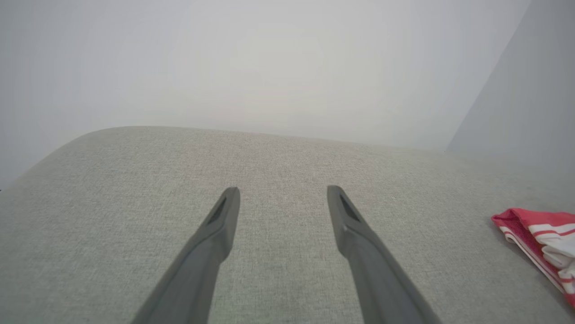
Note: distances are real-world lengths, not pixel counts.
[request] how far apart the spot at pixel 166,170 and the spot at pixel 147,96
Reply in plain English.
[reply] The distance separating the spot at pixel 166,170 and the spot at pixel 147,96 is roughly 35.7 cm.
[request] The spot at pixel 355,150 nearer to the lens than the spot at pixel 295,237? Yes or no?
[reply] no
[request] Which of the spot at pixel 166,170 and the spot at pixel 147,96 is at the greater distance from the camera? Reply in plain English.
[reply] Depth comparison of the spot at pixel 166,170 and the spot at pixel 147,96: the farther is the spot at pixel 147,96.
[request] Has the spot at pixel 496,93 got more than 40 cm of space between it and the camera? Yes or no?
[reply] yes
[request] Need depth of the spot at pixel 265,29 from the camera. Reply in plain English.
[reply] By my estimate, the spot at pixel 265,29 is 46.5 cm from the camera.
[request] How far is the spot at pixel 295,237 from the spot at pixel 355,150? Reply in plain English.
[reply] The Euclidean distance from the spot at pixel 295,237 to the spot at pixel 355,150 measures 21.4 cm.
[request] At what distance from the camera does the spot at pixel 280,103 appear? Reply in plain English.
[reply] The z-distance from the camera to the spot at pixel 280,103 is 55.7 cm.
